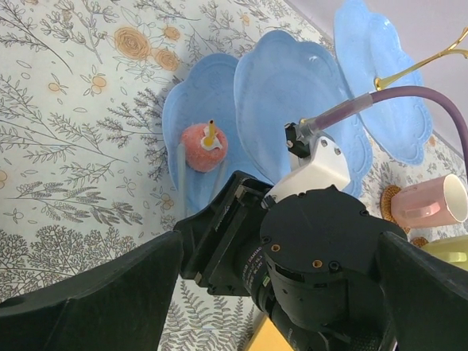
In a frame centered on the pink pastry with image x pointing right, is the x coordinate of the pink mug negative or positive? Positive.
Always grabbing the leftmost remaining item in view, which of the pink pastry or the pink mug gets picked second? The pink mug.
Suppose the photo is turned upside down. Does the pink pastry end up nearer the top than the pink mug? No.
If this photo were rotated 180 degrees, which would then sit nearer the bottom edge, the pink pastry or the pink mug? The pink pastry.
